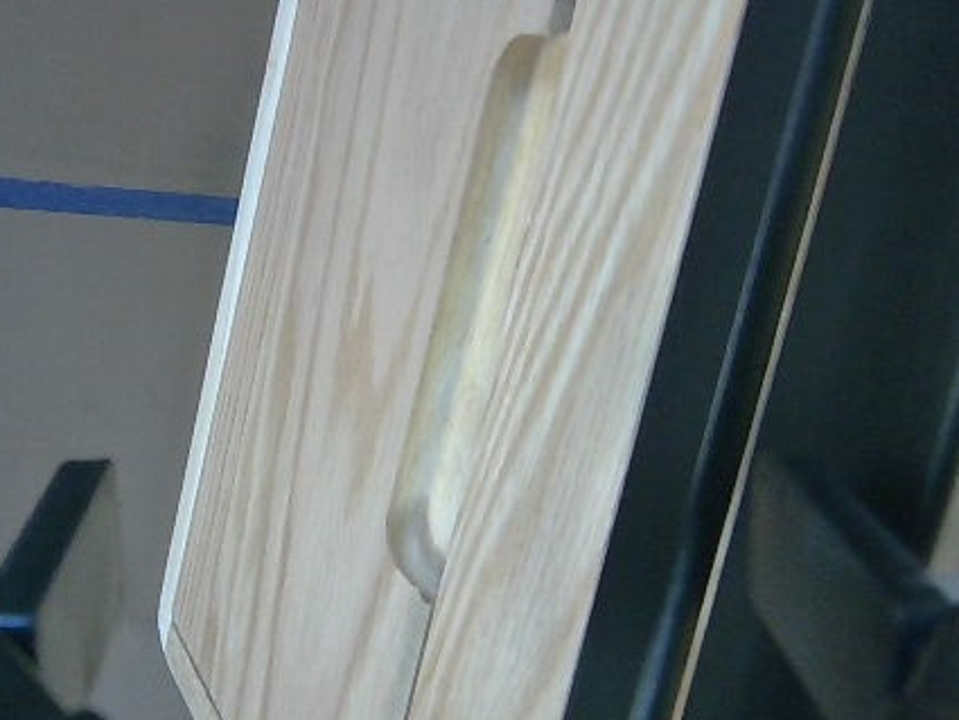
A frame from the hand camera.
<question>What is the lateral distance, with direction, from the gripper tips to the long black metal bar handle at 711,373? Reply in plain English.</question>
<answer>The side offset from the fingertips to the long black metal bar handle at 711,373 works out to 32 millimetres right.</answer>
